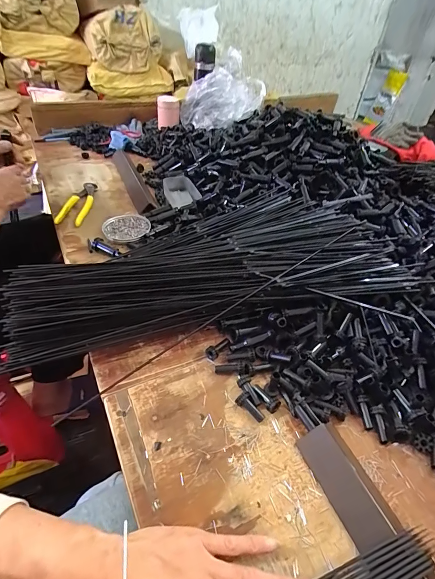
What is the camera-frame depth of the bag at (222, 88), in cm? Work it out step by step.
Edge pixels: (180, 121), (242, 63)
True size across the line of sight: about 25.1 cm
Size in pixels = sqrt((242 - 180)^2 + (121 - 63)^2) = 85 px
Focal length: about 330 px
Distance from the camera = focal length * true size / size in pixels = 330 * 25.1 / 85 = 97.4 cm
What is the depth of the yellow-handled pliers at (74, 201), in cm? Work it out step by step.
Edge pixels: (86, 183), (58, 224)
True size across the line of sight: about 11.0 cm
Size in pixels = sqrt((86 - 58)^2 + (224 - 183)^2) = 50 px
Distance from the camera = focal length * true size / size in pixels = 330 * 11.0 / 50 = 72.6 cm
